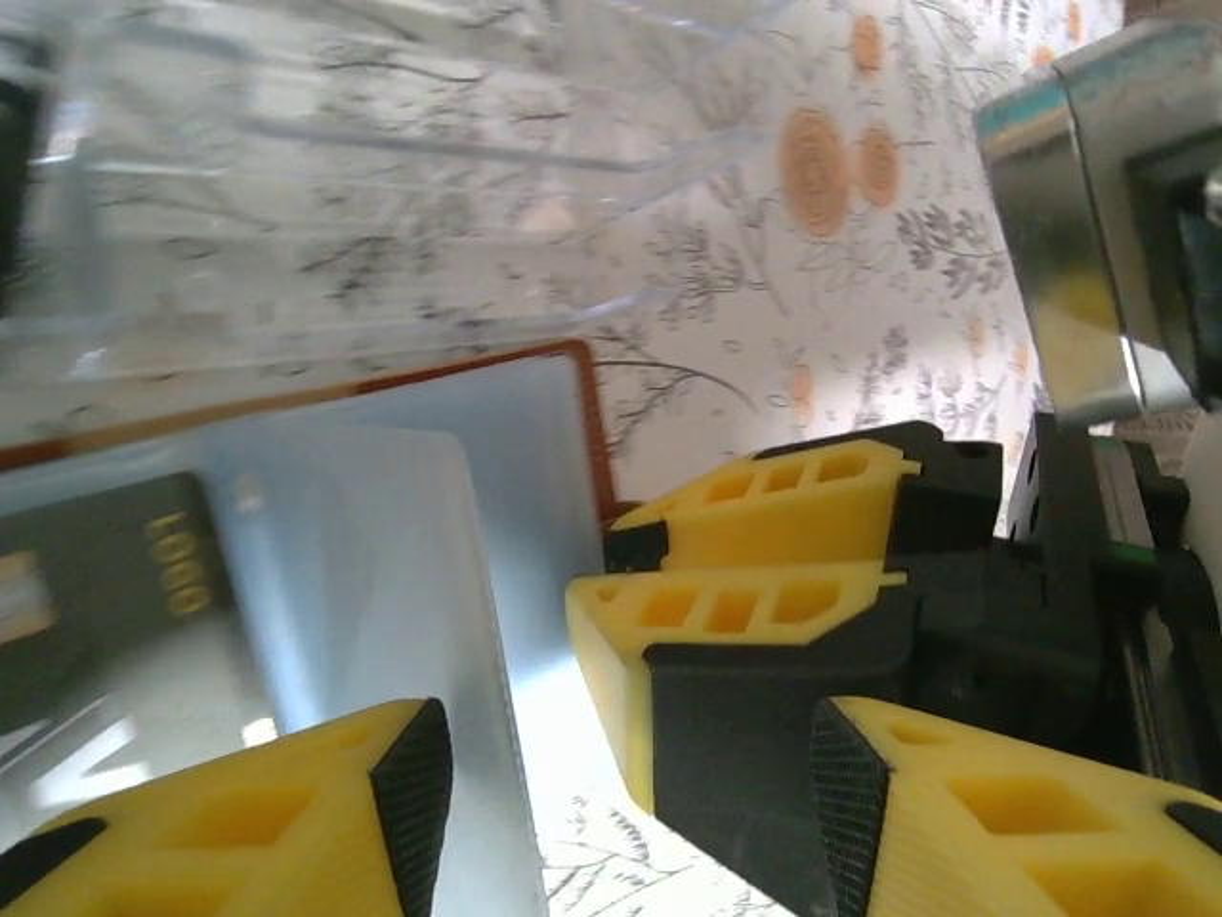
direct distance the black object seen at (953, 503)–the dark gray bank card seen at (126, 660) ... 13 centimeters.
